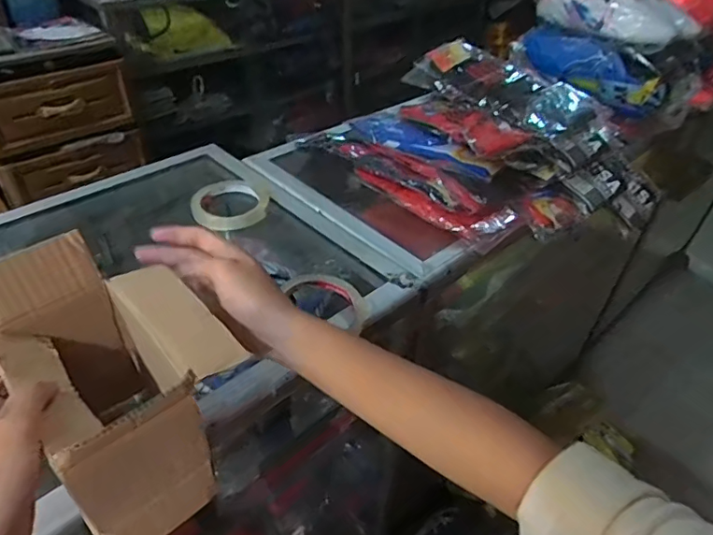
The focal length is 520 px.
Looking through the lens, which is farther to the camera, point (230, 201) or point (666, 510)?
point (230, 201)

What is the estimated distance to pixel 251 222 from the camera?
673 millimetres

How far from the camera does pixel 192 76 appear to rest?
6.149ft

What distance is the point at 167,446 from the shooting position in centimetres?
32.9

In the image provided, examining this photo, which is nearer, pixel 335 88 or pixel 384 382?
pixel 384 382

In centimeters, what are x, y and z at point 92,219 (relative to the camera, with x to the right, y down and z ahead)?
(-38.7, -7.0, 76.8)

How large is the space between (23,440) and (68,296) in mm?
122

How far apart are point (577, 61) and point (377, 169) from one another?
450mm

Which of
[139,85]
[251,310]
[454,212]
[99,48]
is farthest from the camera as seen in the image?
[139,85]

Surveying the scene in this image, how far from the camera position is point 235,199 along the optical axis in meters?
0.707

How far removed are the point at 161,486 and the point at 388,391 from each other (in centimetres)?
16.4

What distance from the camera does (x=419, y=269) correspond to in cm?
62.3

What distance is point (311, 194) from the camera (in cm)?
74.1

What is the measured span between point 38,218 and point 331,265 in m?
0.459

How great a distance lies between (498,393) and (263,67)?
5.117ft

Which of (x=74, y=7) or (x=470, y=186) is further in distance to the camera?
(x=74, y=7)

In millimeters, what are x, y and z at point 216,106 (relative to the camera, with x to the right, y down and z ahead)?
(-530, -610, 1985)

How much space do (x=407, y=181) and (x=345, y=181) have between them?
109 millimetres

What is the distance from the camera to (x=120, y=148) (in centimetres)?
162.7

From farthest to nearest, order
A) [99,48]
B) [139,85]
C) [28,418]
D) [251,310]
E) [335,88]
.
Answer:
1. [335,88]
2. [139,85]
3. [99,48]
4. [251,310]
5. [28,418]

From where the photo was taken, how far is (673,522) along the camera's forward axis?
0.957 feet

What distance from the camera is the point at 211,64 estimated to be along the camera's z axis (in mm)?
2000

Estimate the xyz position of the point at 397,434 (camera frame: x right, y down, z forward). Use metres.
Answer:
(0.031, 0.124, 0.389)
